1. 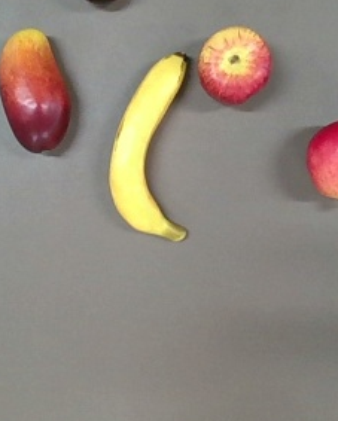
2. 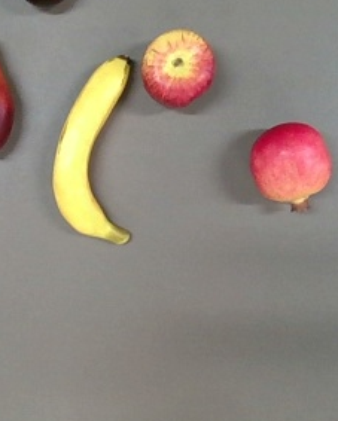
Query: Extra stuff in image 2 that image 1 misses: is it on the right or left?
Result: right
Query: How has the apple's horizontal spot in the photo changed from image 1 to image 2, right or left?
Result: left
